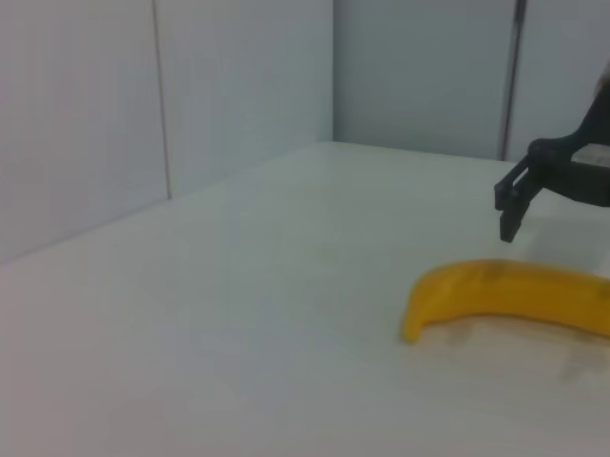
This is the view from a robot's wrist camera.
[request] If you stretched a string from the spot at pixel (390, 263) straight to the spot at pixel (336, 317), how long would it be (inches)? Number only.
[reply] 4.6
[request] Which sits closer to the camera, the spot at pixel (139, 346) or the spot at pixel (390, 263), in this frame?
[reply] spot at pixel (139, 346)
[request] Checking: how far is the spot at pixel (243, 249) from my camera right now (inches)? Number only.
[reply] 26.4
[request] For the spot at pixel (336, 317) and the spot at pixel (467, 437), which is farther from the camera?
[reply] spot at pixel (336, 317)
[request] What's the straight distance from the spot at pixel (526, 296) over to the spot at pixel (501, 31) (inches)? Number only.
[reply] 22.5
